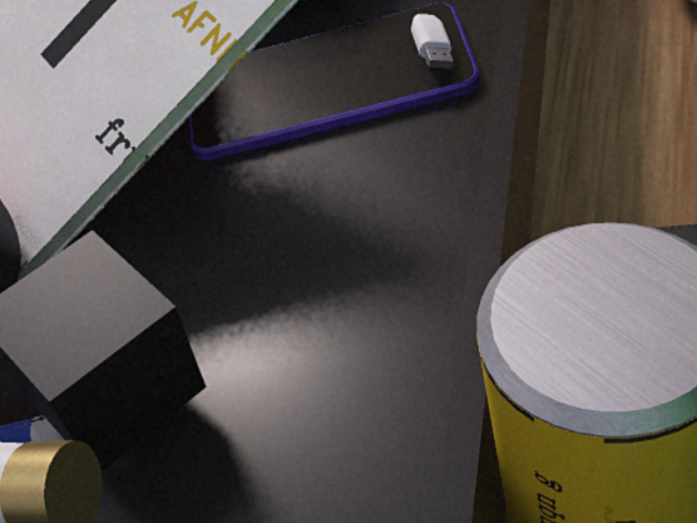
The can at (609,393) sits 23.4 cm from the camera.
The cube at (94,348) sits 34.0 cm from the camera.
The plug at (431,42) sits 48.7 cm from the camera.
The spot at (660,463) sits 24.1 cm from the camera.
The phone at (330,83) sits 50.4 cm from the camera.
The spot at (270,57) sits 52.8 cm from the camera.
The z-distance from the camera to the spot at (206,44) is 41.4 cm.
